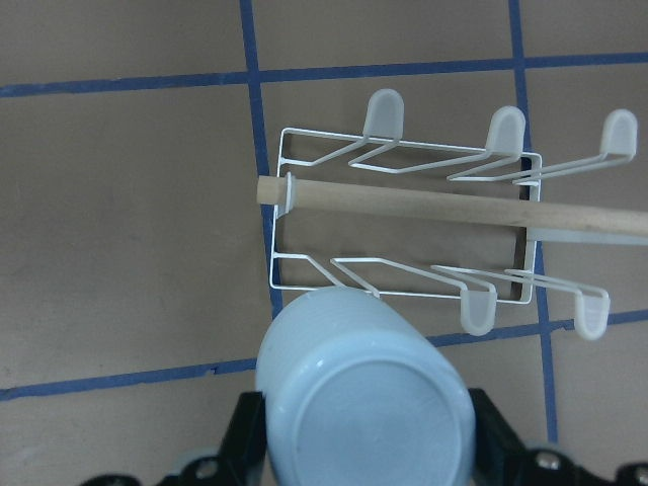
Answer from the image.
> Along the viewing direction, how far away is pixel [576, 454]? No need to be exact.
43 cm.
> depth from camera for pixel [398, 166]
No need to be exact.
41 cm.
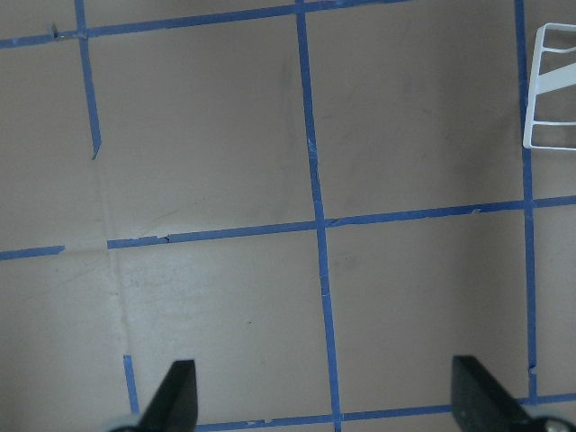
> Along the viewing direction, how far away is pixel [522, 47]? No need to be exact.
46 cm.
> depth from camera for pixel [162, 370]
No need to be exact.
51 cm.
